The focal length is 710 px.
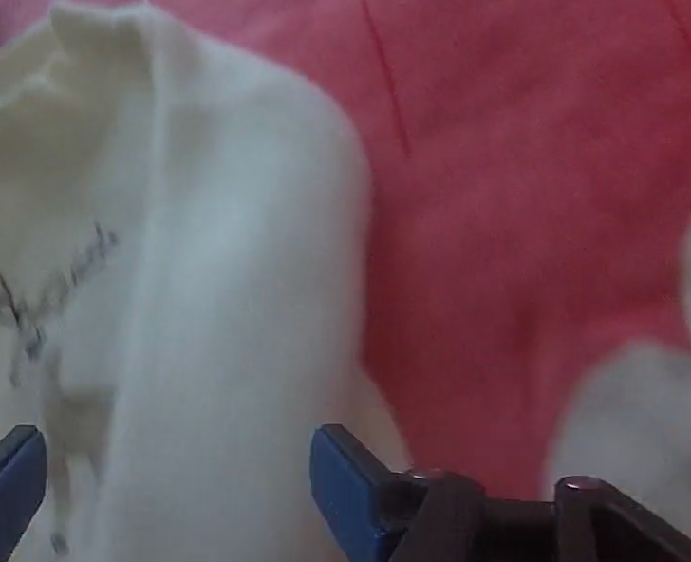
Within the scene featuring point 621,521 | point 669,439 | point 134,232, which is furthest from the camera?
point 134,232

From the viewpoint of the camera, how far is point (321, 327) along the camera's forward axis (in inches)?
9.65

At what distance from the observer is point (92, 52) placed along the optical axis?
0.37 m

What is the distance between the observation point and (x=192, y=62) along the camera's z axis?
32.7 cm

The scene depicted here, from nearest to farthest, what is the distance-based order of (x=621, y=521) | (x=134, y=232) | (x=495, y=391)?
(x=621, y=521)
(x=495, y=391)
(x=134, y=232)

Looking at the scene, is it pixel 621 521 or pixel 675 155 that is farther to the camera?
pixel 675 155

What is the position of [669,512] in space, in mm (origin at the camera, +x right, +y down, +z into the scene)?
(110, 73, 207)

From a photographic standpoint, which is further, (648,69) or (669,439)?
(648,69)

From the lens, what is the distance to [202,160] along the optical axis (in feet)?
0.95

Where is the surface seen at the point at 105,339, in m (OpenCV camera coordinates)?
(-0.111, 0.028, 0.315)

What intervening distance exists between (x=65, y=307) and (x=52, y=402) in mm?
51

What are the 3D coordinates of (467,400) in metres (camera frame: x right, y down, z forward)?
(0.045, 0.042, 0.252)

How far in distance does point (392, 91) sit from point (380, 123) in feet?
0.06

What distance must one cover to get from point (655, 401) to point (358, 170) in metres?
0.14

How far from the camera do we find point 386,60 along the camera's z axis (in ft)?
1.06

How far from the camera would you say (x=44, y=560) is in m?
0.29

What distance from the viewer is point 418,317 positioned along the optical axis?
272 millimetres

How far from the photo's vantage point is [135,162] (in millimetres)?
356

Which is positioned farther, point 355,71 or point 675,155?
point 355,71

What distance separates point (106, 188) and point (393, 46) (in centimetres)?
16.8

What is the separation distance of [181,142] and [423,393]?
0.483 ft

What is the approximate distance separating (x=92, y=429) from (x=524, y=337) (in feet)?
0.62

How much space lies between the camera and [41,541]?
0.29 m
